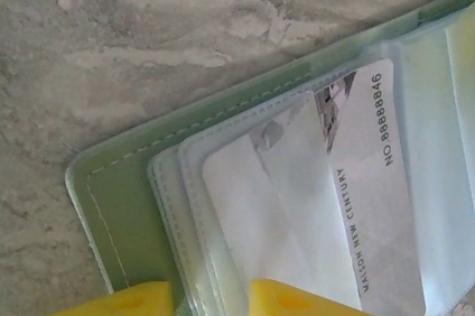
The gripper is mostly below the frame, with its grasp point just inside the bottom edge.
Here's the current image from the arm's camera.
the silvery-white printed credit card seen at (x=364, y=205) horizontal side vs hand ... right
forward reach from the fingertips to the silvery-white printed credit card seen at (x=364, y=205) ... 2.5 centimetres
